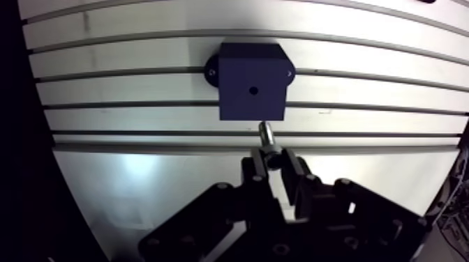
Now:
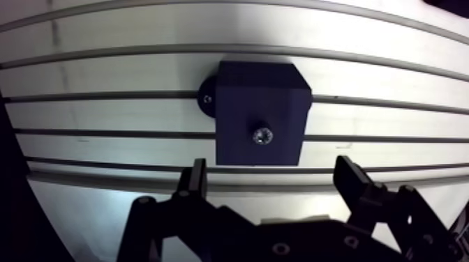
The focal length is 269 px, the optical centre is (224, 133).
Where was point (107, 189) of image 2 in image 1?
[124, 154]
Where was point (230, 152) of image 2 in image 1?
[230, 110]
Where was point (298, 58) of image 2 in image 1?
[283, 39]
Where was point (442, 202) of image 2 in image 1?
[423, 169]
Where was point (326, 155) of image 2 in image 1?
[311, 120]
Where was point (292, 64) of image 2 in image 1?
[278, 44]
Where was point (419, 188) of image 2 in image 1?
[398, 153]
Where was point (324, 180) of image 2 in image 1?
[309, 142]
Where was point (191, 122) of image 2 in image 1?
[198, 92]
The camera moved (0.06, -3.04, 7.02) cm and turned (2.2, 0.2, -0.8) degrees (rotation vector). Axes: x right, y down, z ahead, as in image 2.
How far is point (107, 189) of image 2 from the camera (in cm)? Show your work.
Match in image 1: (124, 154)
Lens distortion: too large to triangulate
Depth ~ 33.9 cm
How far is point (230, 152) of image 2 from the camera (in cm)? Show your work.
Match in image 1: (230, 110)
Lens distortion: small
Corrected for the turn = (230, 110) rotated by (-2.2, -0.2, 0.8) degrees = (229, 120)
Shift in y = 120 - 152 = -32 px
Pixels from centre = 120 - 133 = -13 px
Depth = (focal length * move down - pixels from centre * move ahead) / shift = (269 * (-3.04) - (-13) * 7.02) / (-32) = (-817.76 - (-91.26)) / (-32) = -726.5 / (-32) = 22.7 cm
